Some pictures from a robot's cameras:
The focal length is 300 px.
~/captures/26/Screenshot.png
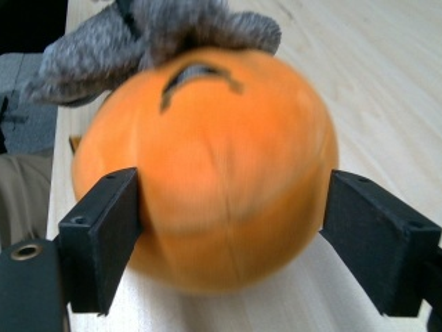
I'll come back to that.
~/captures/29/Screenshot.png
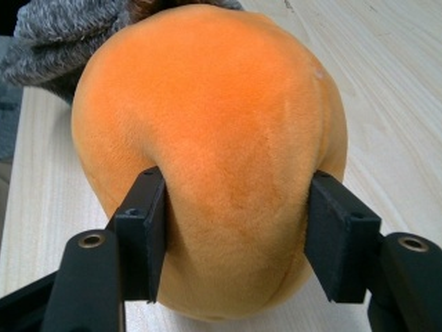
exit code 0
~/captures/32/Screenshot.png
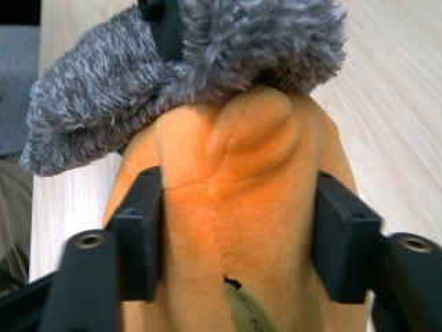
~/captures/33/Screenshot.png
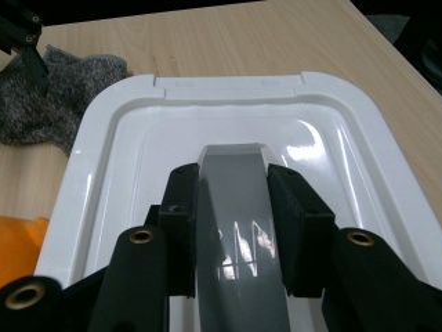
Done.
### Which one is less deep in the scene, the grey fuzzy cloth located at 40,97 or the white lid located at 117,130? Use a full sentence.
Between the grey fuzzy cloth located at 40,97 and the white lid located at 117,130, the one more in the foreground is the white lid.

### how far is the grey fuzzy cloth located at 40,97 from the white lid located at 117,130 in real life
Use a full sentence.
Going straight from the white lid located at 117,130 to the grey fuzzy cloth located at 40,97 covers 177 millimeters.

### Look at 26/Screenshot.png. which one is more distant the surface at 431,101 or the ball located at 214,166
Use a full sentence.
Of the pair the surface at 431,101 and the ball located at 214,166, the one farther out is the surface at 431,101.

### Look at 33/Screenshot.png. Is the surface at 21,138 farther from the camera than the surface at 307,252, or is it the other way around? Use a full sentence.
Of the surface at 21,138 and the surface at 307,252, the more remote from the camera is the surface at 21,138.

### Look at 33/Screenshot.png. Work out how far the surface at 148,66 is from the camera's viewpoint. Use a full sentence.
Judging by eye, the surface at 148,66 is 395 millimeters from the camera.

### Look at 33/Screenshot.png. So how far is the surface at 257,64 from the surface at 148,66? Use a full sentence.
The distance from the surface at 257,64 to the surface at 148,66 is 146 millimeters.

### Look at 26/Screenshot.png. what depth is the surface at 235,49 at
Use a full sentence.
The picture puts the surface at 235,49 at a depth of 144 millimeters.

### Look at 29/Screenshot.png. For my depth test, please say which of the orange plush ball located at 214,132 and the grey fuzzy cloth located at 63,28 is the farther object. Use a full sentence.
Of the orange plush ball located at 214,132 and the grey fuzzy cloth located at 63,28, the more distant from the viewpoint is the grey fuzzy cloth.

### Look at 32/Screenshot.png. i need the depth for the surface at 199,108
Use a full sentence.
The z-distance from the camera to the surface at 199,108 is 91 millimeters.

